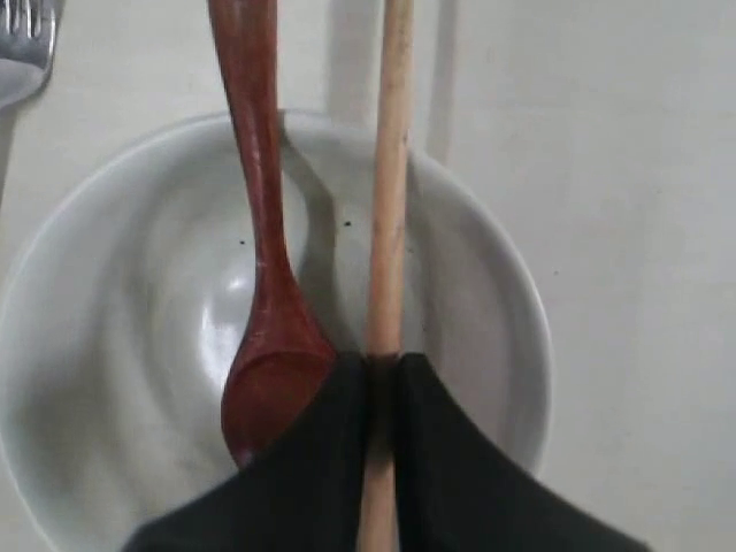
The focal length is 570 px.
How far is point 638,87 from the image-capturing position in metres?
0.180

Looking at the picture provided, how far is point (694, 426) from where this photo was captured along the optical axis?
0.192m

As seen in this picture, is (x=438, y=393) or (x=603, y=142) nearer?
(x=438, y=393)

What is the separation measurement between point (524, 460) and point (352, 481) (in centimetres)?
8.4

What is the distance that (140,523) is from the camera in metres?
0.156

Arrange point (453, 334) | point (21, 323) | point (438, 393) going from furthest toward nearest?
point (453, 334), point (21, 323), point (438, 393)

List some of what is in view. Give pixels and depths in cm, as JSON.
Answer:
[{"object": "pale bowl", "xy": [484, 266], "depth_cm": 14.4}, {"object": "reddish-brown spoon", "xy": [259, 173], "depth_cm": 12.7}, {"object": "wooden chopstick", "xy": [391, 173], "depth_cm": 12.3}]

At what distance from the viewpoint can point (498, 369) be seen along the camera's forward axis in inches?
5.92

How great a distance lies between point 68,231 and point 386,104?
81 mm

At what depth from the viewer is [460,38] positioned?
0.178 m

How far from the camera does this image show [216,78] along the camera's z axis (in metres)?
0.179

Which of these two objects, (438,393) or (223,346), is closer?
(438,393)

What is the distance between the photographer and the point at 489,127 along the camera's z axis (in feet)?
0.594

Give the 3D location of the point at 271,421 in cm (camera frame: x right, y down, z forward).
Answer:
(-2.7, 4.9, 16.5)

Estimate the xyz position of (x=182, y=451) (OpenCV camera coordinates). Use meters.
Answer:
(-0.057, 0.061, 0.176)

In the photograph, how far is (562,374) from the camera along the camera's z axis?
0.623ft

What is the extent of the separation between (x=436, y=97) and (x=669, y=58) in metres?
0.074

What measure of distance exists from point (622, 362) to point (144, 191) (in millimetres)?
157
